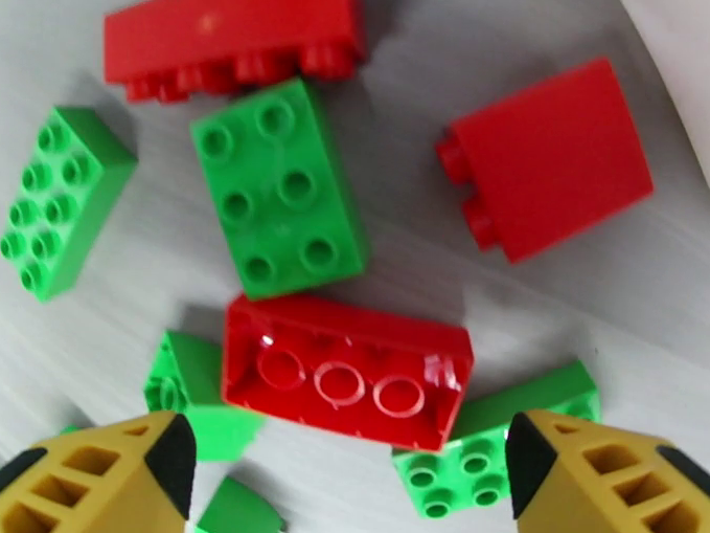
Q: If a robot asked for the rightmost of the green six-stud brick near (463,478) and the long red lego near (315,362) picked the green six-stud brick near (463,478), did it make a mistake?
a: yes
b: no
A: b
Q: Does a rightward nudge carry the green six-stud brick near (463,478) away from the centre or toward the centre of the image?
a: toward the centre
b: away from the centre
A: b
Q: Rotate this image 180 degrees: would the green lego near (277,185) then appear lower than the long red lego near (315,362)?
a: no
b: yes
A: b
